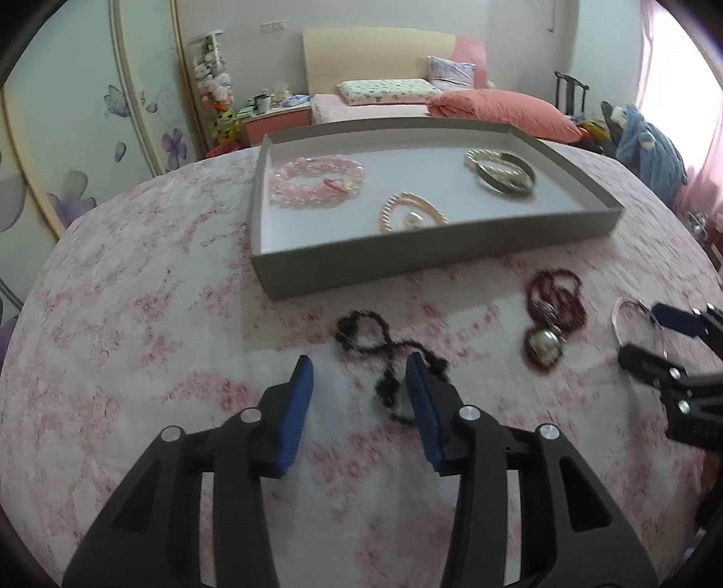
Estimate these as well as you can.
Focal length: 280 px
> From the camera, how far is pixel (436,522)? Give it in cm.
approximately 8.1cm
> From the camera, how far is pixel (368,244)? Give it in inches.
approximately 5.3in
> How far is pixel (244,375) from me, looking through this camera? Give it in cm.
approximately 12.5cm
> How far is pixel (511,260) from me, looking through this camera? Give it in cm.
approximately 16.8cm
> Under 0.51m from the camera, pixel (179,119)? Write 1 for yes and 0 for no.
0
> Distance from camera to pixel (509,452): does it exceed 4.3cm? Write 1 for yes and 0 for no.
1
